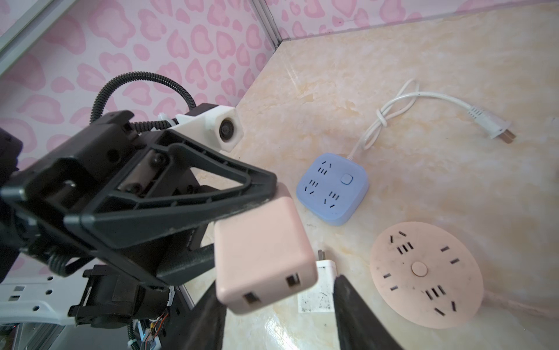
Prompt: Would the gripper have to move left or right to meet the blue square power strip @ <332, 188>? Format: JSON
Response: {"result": "right"}

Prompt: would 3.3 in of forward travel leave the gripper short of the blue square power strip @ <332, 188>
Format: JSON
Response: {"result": true}

